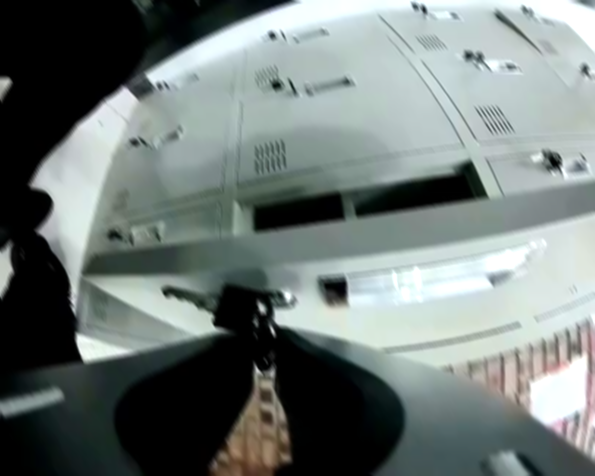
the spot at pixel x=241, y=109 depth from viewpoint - 46.7 cm
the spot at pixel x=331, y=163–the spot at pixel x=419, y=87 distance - 26.9 cm
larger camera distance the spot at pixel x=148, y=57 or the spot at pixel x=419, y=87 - the spot at pixel x=148, y=57
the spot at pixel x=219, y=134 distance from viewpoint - 45.3 cm
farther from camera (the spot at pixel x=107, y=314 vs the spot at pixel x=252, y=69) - the spot at pixel x=252, y=69
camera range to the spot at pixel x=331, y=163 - 36.5 cm
